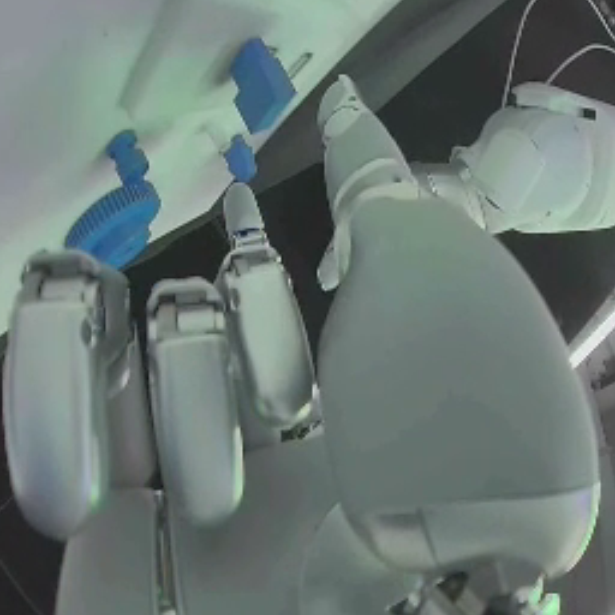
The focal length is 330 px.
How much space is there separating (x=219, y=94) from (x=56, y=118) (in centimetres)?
7.7

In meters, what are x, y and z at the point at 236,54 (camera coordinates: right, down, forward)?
(-0.032, -0.085, 0.118)

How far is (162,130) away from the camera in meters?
0.141

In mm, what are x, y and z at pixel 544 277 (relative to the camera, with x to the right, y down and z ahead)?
(820, -58, 944)

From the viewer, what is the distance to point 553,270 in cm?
93.5

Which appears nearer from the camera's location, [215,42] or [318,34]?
[215,42]

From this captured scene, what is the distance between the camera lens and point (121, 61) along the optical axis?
8.3 cm

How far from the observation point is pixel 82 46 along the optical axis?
0.066 meters

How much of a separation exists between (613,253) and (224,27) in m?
1.490

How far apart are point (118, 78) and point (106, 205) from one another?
0.248 ft

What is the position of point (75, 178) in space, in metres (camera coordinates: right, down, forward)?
(-0.102, -0.041, 0.117)

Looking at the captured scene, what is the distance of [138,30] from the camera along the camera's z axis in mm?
77

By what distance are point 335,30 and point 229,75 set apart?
0.239 ft

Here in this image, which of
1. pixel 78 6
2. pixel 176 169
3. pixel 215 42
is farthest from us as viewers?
pixel 176 169

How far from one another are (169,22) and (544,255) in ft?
3.917

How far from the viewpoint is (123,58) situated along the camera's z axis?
3.27 inches

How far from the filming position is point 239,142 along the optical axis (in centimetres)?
21.5

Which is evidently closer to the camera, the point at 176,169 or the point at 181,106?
the point at 181,106

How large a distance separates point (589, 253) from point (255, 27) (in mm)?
1340

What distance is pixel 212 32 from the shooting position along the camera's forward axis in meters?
0.096

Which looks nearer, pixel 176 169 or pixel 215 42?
pixel 215 42

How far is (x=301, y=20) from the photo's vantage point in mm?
126

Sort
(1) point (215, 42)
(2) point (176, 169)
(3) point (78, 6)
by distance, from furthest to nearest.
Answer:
(2) point (176, 169)
(1) point (215, 42)
(3) point (78, 6)
